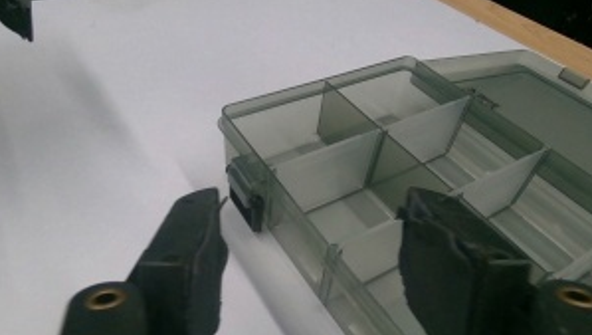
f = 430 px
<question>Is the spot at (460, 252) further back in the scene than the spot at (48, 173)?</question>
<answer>no</answer>
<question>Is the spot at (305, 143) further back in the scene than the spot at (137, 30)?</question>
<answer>no</answer>
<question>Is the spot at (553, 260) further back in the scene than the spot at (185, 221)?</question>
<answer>yes</answer>
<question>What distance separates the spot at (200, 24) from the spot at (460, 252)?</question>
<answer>13.4 inches</answer>
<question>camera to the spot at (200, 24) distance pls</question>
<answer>14.5 inches</answer>
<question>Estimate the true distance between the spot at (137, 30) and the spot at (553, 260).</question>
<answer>13.0 inches</answer>
